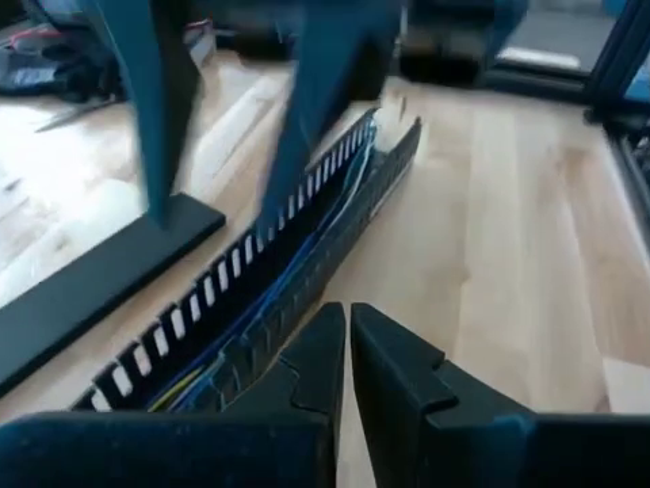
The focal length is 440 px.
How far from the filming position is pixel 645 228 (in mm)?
379

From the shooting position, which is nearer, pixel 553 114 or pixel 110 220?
pixel 110 220

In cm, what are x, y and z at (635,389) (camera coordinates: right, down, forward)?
(18.2, 8.6, 26.4)

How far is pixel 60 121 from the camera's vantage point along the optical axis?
0.445 metres

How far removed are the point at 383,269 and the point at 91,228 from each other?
22.7cm

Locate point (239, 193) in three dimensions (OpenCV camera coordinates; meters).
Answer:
(-0.075, -0.044, 0.378)

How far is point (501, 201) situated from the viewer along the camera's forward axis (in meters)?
0.394

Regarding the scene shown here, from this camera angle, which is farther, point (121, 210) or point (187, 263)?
point (121, 210)

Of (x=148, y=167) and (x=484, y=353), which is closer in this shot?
(x=148, y=167)

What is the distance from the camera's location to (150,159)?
0.148 metres

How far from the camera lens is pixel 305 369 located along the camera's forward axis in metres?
0.069

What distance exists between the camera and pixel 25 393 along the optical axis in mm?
231

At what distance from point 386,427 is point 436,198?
337 millimetres

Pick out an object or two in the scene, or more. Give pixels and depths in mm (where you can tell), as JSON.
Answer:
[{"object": "cables", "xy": [272, 290]}, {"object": "channel", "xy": [313, 204], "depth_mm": 347}]

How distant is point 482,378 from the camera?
0.262 metres

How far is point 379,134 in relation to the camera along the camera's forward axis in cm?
46.7

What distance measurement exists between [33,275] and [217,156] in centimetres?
19.1

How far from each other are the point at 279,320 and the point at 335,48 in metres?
0.152
